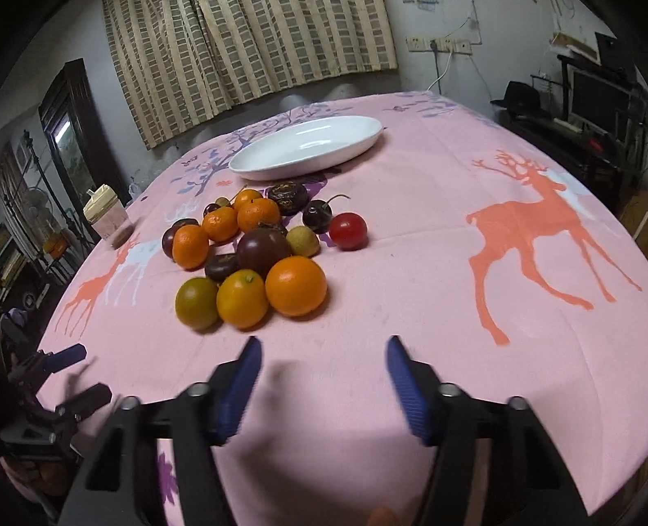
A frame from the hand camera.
What's the range from the camera to the point at <489, 141>?
(A) 28.4 centimeters
(B) 16.8 centimeters
(C) 48.0 centimeters
Answer: (A)
Along the viewing direction, how far away is the point at <198, 151>?
(A) 44.7 centimeters
(B) 72.4 centimeters
(C) 117.2 centimeters
Answer: (B)
Depth to the point at <499, 230>, please.
(A) 41.0 centimeters
(B) 26.3 centimeters
(C) 16.8 centimeters
Answer: (C)
Depth reading at the point at <130, 371>?
(A) 5.2 centimeters
(B) 15.4 centimeters
(C) 8.9 centimeters
(D) 26.6 centimeters
Answer: (B)
